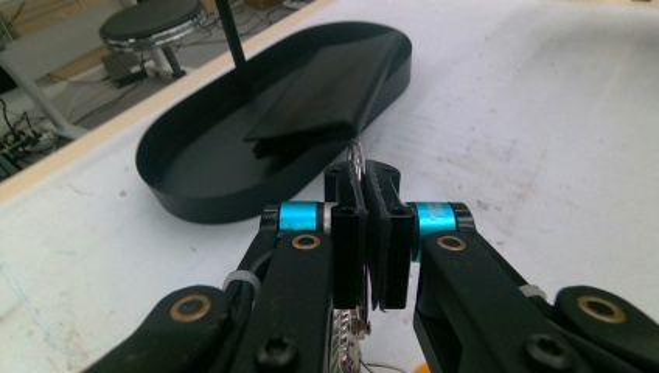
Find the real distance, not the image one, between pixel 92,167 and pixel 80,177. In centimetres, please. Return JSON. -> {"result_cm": 1.5}
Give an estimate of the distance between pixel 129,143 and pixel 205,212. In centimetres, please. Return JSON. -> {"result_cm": 16.1}
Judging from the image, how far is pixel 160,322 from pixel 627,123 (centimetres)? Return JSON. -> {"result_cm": 34.2}
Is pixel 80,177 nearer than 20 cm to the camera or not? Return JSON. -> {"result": false}
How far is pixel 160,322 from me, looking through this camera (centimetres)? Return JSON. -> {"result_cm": 5.4}
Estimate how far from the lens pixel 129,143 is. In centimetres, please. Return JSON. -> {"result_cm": 33.3}
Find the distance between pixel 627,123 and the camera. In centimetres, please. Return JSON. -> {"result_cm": 26.3}
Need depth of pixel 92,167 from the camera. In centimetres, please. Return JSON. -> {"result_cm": 31.5}
